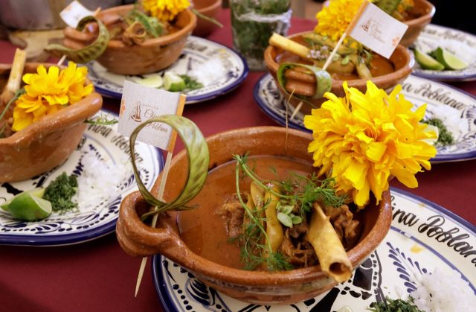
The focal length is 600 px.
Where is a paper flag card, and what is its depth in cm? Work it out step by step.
Pixel: (148, 109)
Endpoints: (123, 88), (175, 138)
Size in the image = sqrt((175 - 123)**2 + (138 - 88)**2) = 72 px
Real size ~ 5.1 cm
Depth = focal length * real size / size in the image = 600 * 5.1 / 72 = 42.5 cm
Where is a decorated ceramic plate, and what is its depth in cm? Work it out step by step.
Pixel: (189, 63)
Endpoints: (91, 80), (247, 65)
Size in the image = sqrt((247 - 91)**2 + (80 - 65)**2) = 157 px
Real size ~ 21.0 cm
Depth = focal length * real size / size in the image = 600 * 21.0 / 157 = 80.3 cm
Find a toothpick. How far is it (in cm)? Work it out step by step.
Pixel: (155, 217)
Endpoints: (135, 296), (171, 152)
Size in the image = sqrt((171 - 135)**2 + (296 - 152)**2) = 148 px
Real size ~ 10.7 cm
Depth = focal length * real size / size in the image = 600 * 10.7 / 148 = 43.4 cm
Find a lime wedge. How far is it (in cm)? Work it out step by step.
Pixel: (30, 205)
Endpoints: (7, 207), (50, 205)
Size in the image = sqrt((50 - 7)**2 + (207 - 205)**2) = 43 px
Real size ~ 3.8 cm
Depth = focal length * real size / size in the image = 600 * 3.8 / 43 = 53.0 cm
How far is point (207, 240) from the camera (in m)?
0.45
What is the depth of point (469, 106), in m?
0.68
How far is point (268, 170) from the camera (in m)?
0.52
